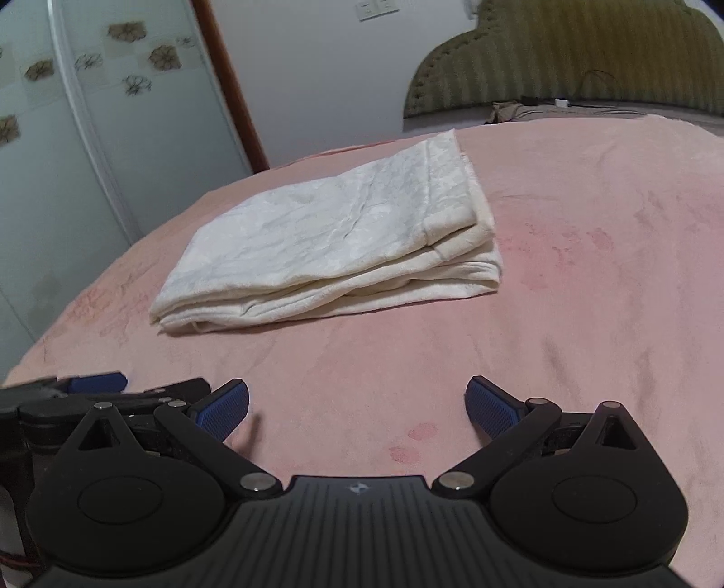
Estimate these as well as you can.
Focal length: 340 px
How much more remote from the camera is the point at [178, 240] than the point at [566, 271]? Reply in plain English.
=> 29.5 cm farther.
Of the point at [287, 117] and the point at [201, 140], which has the smaller depth? Reply in plain English.
=> The point at [201, 140] is closer.
Estimate, in the real 3D scene, the distance from the point at [316, 190] to the point at [201, 140]. Reply in plain English.
=> Close to 131.0 cm.
Is the point at [316, 190] or the point at [443, 29] the nearer one? Reply in plain English.
=> Should be the point at [316, 190].
Please report the distance between the lens and the point at [322, 87]. Reply in plain English.
=> Depth: 133.8 cm.
